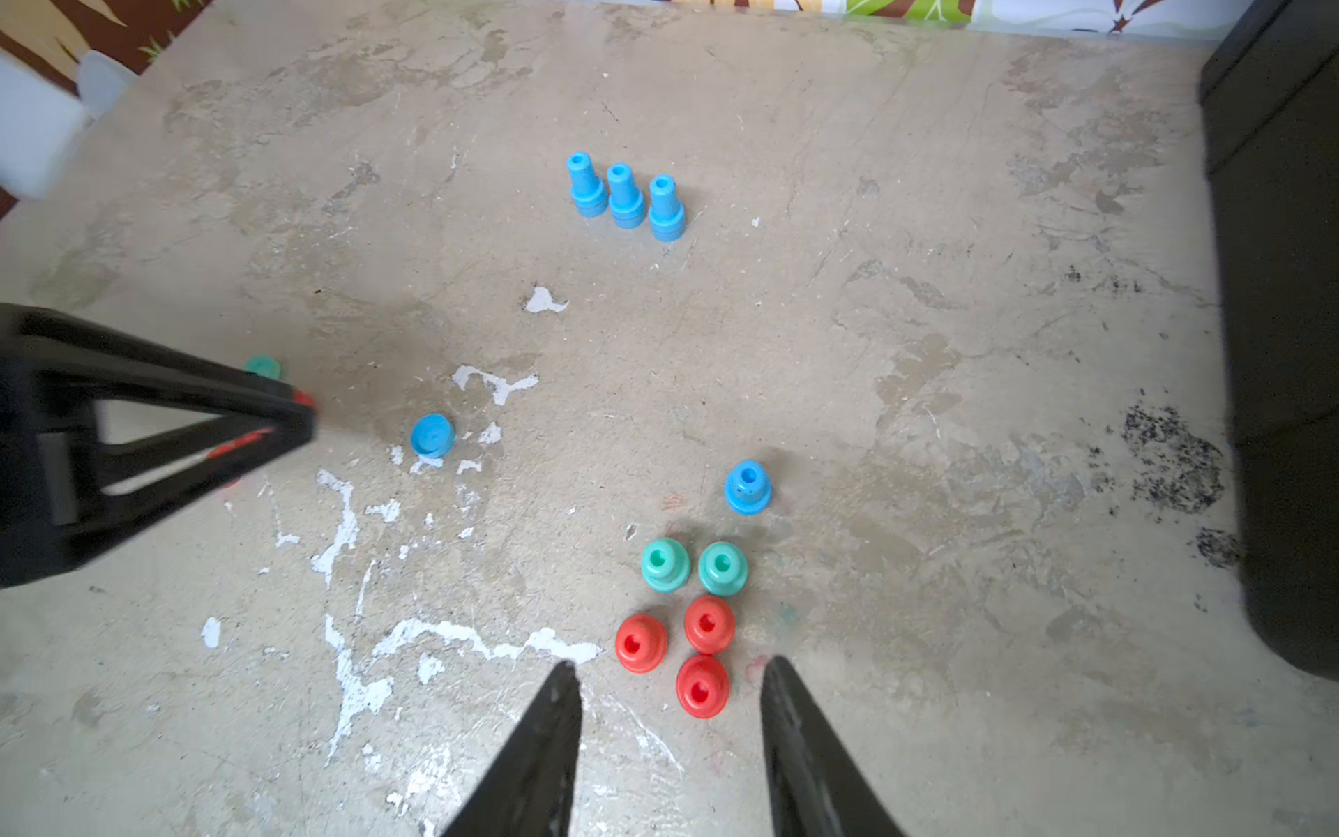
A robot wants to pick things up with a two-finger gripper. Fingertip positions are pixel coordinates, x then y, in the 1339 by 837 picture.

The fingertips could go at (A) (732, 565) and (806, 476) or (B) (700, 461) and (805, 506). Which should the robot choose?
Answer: B

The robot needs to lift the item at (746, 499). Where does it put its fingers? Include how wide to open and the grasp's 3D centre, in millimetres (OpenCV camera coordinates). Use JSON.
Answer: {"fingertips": [[706, 485], [789, 504]], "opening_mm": 47, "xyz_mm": [45, 41, 265]}

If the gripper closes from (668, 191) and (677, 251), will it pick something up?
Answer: Yes

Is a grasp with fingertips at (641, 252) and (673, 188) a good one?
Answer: Yes

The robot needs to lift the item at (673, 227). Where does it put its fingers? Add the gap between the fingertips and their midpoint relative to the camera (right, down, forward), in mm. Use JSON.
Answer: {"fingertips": [[642, 257], [693, 190]], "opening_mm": 66, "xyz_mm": [1, -131, 342]}

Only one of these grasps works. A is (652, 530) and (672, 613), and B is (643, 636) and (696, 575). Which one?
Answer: A

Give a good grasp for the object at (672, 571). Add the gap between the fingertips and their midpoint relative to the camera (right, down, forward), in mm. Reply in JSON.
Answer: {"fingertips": [[655, 536], [684, 602]], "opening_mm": 36, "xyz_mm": [2, 76, 254]}

